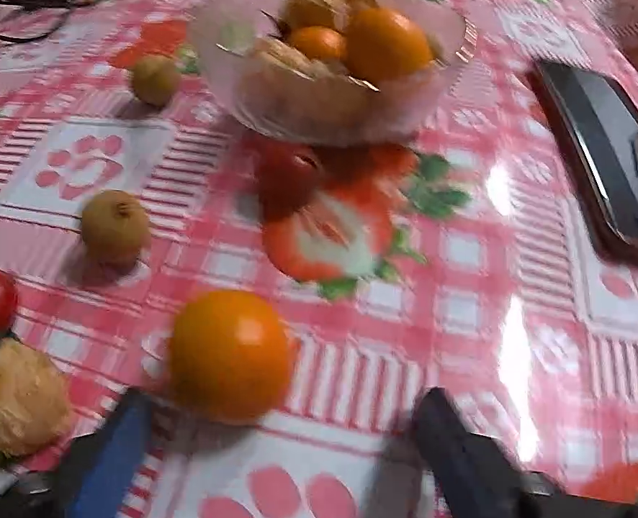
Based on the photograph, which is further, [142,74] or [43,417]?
[142,74]

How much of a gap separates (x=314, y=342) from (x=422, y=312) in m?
0.04

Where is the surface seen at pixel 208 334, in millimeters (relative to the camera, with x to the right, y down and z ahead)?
(-24, 17, 96)

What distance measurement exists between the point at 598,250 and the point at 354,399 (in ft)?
0.40

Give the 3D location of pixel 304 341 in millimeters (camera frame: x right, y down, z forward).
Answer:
(-4, 25, 131)

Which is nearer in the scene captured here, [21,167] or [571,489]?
[571,489]

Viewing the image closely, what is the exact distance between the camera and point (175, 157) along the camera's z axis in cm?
17.9

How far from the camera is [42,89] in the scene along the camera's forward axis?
0.22m

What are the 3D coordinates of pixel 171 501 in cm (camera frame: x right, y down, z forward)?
(-3.8, 6.4, 10.0)

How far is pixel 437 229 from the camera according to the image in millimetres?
160

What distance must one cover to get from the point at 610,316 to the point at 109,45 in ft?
1.03

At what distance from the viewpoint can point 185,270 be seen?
5.70 inches

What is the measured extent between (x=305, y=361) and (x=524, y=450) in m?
0.07

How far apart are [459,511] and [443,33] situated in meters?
0.19

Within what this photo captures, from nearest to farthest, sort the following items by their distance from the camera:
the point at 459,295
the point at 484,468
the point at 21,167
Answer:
the point at 484,468, the point at 459,295, the point at 21,167

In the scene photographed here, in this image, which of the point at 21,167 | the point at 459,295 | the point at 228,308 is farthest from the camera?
the point at 21,167

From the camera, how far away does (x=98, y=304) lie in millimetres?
135

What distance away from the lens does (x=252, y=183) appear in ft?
0.56

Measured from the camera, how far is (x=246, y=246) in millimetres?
152

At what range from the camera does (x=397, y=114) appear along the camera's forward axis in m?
0.16

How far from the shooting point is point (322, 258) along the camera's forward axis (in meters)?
0.15

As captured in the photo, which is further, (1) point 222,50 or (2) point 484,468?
(1) point 222,50

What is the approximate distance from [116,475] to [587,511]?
0.318 ft
